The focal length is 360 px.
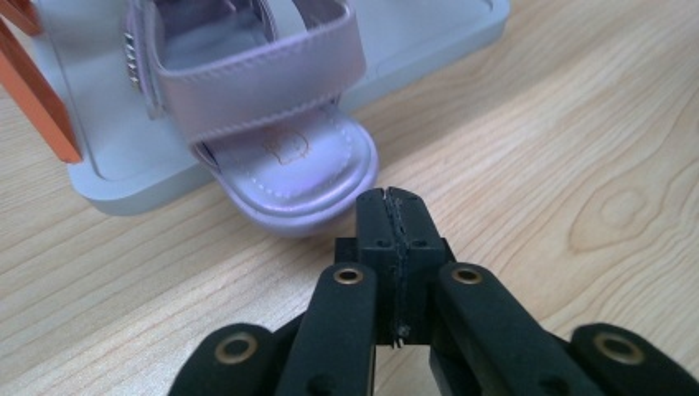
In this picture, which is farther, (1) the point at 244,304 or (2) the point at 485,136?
(2) the point at 485,136

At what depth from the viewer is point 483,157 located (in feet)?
0.522

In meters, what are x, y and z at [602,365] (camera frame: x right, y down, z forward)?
(0.035, 0.023, 0.050)

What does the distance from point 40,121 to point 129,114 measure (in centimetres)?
3.4

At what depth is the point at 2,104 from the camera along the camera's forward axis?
0.184 m

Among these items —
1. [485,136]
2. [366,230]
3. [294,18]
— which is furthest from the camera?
[294,18]

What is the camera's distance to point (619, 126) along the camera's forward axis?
0.168 meters

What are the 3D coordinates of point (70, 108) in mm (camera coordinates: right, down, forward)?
(-131, -42, 166)

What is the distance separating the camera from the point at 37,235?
143 millimetres

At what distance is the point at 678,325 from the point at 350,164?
12.3cm

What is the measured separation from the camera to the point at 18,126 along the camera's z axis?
0.577 feet

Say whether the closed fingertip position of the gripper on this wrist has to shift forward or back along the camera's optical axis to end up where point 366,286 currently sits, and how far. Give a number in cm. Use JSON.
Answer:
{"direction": "back", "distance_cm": 4.7}

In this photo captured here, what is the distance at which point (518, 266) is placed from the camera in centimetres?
13.2

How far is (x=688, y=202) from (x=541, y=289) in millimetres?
78

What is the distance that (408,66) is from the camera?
0.591 feet

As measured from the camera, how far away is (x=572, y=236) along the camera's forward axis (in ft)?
0.452

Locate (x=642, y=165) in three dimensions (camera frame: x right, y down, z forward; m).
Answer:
(0.128, -0.014, 0.155)

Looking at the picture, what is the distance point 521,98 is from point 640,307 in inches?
4.16

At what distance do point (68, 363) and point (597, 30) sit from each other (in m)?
0.297

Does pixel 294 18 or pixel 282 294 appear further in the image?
pixel 294 18

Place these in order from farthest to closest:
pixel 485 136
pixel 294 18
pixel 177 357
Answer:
pixel 294 18 > pixel 485 136 > pixel 177 357

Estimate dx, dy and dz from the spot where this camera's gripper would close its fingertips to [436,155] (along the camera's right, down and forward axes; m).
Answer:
(0.029, -0.026, 0.047)

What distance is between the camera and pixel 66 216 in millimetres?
148

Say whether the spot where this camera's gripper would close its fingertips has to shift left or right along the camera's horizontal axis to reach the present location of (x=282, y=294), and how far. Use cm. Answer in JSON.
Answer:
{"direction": "left", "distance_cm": 3.4}

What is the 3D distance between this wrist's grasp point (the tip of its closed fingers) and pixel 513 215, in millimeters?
63

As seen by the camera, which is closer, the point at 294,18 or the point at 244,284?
the point at 244,284

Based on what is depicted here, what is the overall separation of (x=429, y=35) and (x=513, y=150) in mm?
81
